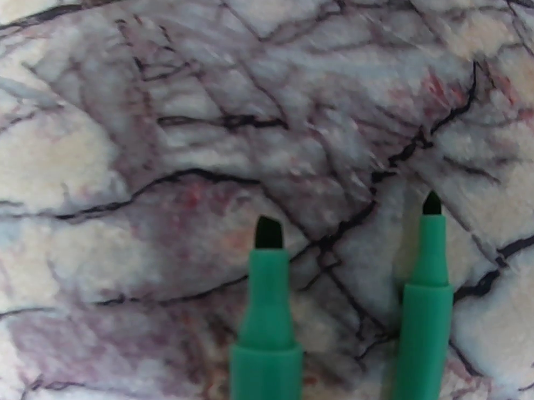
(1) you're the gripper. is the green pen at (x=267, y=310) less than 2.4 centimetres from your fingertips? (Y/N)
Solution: N.
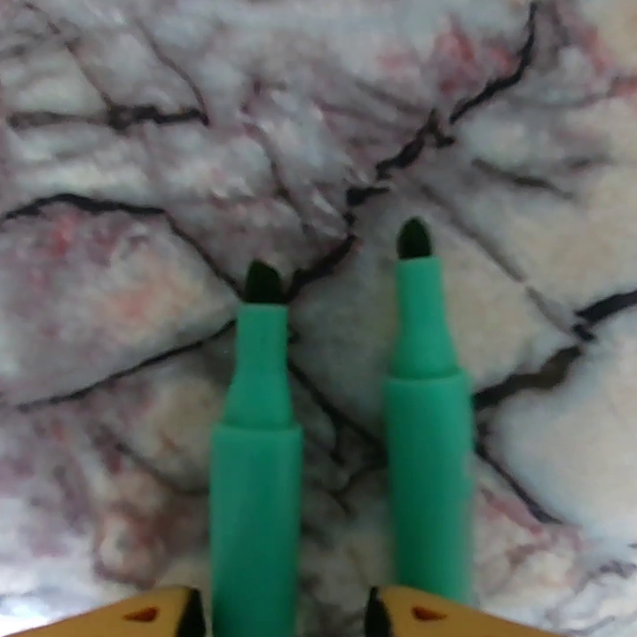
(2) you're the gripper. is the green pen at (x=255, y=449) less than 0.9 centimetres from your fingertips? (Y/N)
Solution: N.
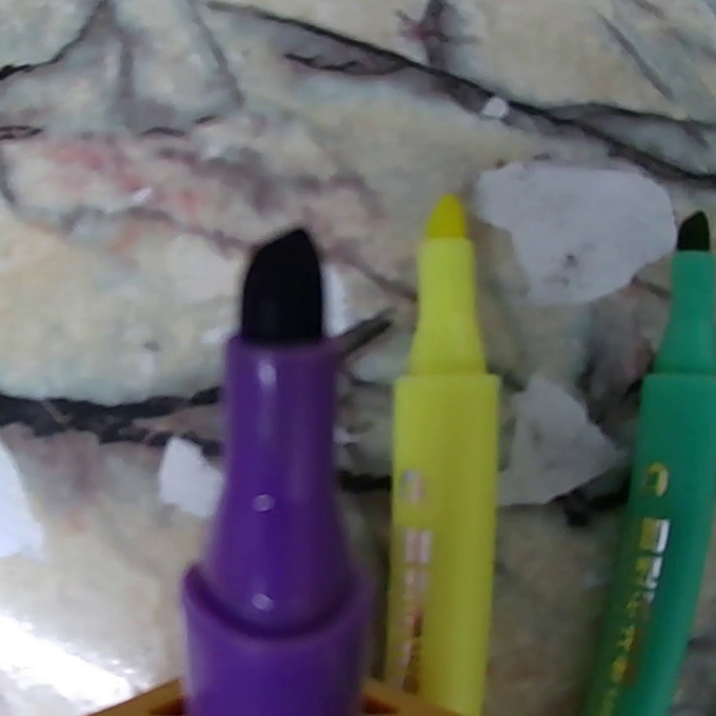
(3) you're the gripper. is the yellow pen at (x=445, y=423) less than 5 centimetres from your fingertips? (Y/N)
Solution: Y.
